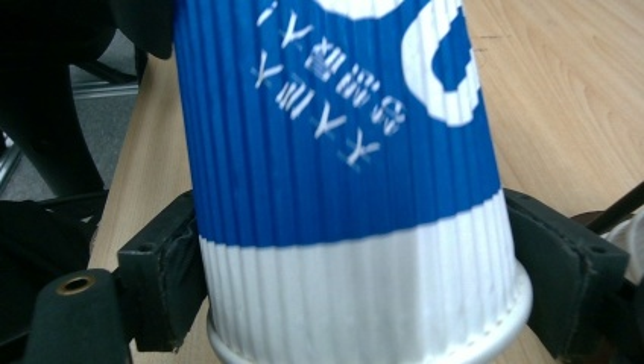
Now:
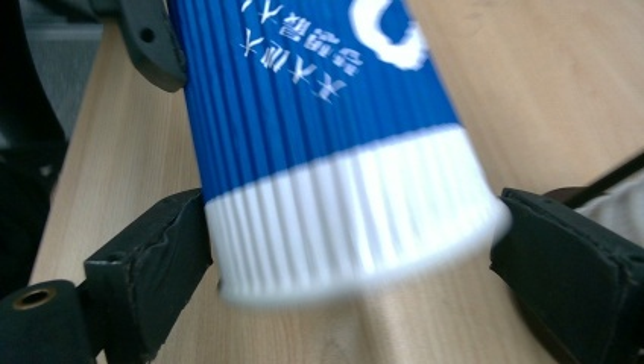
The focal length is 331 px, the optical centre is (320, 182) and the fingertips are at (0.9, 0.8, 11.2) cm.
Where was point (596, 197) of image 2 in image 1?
[621, 222]
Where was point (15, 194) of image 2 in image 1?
[60, 243]
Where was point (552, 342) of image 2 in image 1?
out of view
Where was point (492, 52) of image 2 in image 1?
[501, 82]
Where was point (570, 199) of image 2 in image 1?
[592, 222]
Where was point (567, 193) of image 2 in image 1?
[590, 216]
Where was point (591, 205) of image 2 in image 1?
[616, 230]
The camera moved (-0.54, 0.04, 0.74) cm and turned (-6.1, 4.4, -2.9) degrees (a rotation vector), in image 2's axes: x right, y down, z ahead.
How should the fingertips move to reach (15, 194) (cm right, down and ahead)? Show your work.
In image 1: (60, 243)
Lens distortion: small
With the camera's turn undone = (60, 243) rotated by (6.1, -4.4, 2.9) degrees = (18, 195)
Shift in x = 18 - 15 = 3 px, too small to triangulate
Depth by eye: about 22.2 cm
Right of the camera: about -20.7 cm
Down from the camera: about 0.8 cm
From the fingertips = (right, down, depth) - fingertips = (-20.7, 0.8, 22.2) - (0.9, 0.8, 11.2) = (-21.6, 0.0, 11.0) cm
Is that point where the fingertips would close? no
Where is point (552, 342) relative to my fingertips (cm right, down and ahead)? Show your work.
In image 1: out of view, so can't triangulate
Depth by eye: about 15.0 cm
Right of the camera = (x - centre x) * depth / focal length = (552 - 320) * 15.0 / 331 = 10.5 cm
Down from the camera = (y - centre y) * depth / focal length = (342 - 182) * 15.0 / 331 = 7.3 cm
From the fingertips = (right, down, depth) - fingertips = (10.5, 7.3, 15.0) - (0.9, 0.8, 11.2) = (9.6, 6.5, 3.8) cm
Is that point where the fingertips would close? no
